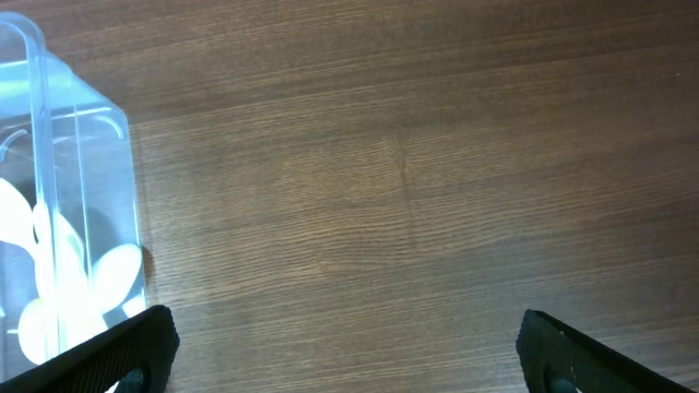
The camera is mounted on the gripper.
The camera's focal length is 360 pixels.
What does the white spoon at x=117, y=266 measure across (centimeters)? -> Approx. 2.9 centimeters
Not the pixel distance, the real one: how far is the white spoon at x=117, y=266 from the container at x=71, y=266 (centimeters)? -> Approx. 2.7 centimeters
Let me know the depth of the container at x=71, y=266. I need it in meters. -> Approx. 0.242 meters
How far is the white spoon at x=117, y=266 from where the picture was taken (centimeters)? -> Approx. 25.4 centimeters
